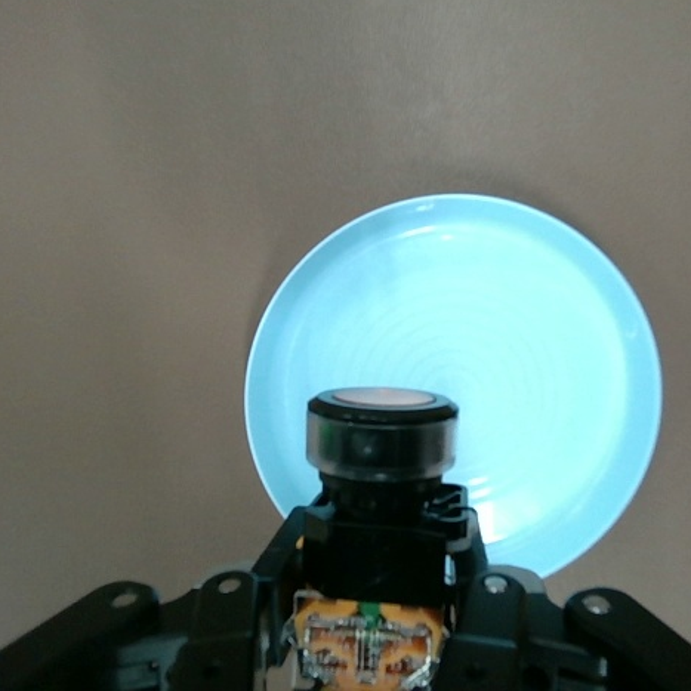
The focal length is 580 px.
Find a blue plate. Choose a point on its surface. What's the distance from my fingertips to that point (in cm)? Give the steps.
Where the fingertips would meet: pixel (381, 559), depth ≈ 16.4 cm
Blue plate: pixel (474, 299), depth ≈ 26.1 cm
Forward = object depth − fingertip depth = 26.1 − 16.4 = 9.7 cm
Right of the fingertips ≈ 3.6 cm
Down from the fingertips ≈ -8.2 cm
Straight-line distance = √(forward² + right² + down²) = √(9.7² + 3.6² + (-8.2)²) = 13.2 cm
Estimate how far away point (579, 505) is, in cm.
27.4
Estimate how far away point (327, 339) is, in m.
0.264
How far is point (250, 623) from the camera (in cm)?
10.0
